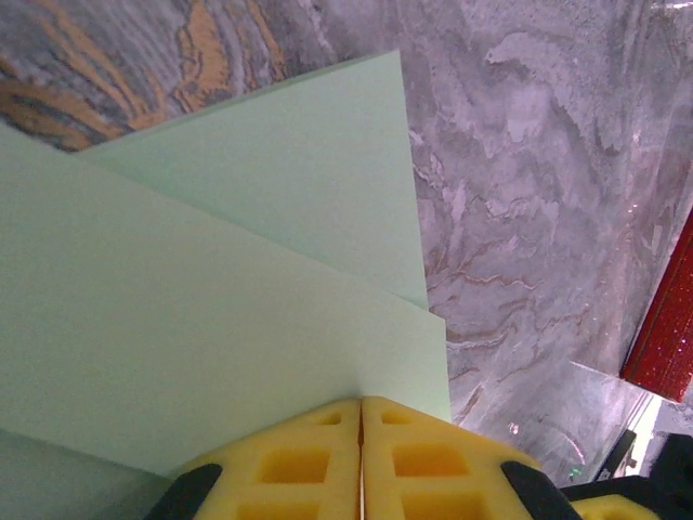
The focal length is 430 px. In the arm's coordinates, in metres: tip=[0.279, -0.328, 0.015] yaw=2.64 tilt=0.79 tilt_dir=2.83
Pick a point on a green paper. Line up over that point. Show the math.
Green paper: pixel (165, 333)
Going straight down, the gripper lands at: (353, 417)
Gap right in the picture ≈ -0.038 m
Gap up in the picture ≈ 0.035 m
Picture right, in the arm's axes = (cos(yaw), sin(yaw)) = (cos(2.64), sin(2.64)) = (-0.877, 0.481)
Picture up, in the arm's axes = (-sin(yaw), cos(yaw)) = (-0.481, -0.877)
Move = gap right · picture right + gap up · picture up = -0.038 · (-0.877, 0.481) + 0.035 · (-0.481, -0.877) = (0.016, -0.049) m
New position = tip + move = (0.279, -0.328) + (0.016, -0.049) = (0.295, -0.377) m
Distance to move = √(0.016² + (-0.049)²) = 0.052 m
Already lined up (within 0.02 m)? 0.052 ≥ 0.02, so no
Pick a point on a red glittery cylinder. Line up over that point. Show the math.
Red glittery cylinder: pixel (661, 362)
Going straight down, the gripper lands at: (353, 417)
Gap right in the picture ≈ 0.290 m
Gap up in the picture ≈ -0.102 m, after correcting for the viewing angle (in raw pixels, the point is above the landing spot)
Picture right, in the arm's axes = (cos(yaw), sin(yaw)) = (cos(2.64), sin(2.64)) = (-0.877, 0.481)
Picture up, in the arm's axes = (-sin(yaw), cos(yaw)) = (-0.481, -0.877)
Move = gap right · picture right + gap up · picture up = 0.290 · (-0.877, 0.481) + (-0.102) · (-0.481, -0.877) = (-0.205, 0.229) m
New position = tip + move = (0.279, -0.328) + (-0.205, 0.229) = (0.074, -0.099) m
Distance to move = √((-0.205)² + 0.229²) = 0.307 m
Already lined up (within 0.02 m)? 0.307 ≥ 0.02, so no
